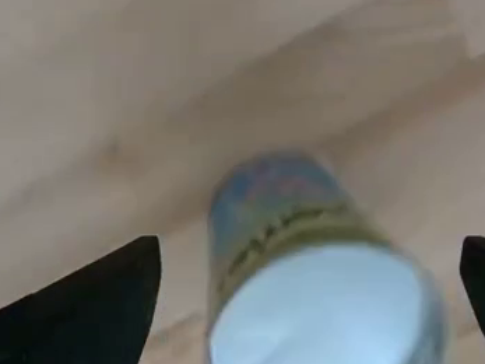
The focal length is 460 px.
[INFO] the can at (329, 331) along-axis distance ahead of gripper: 1.0 centimetres.
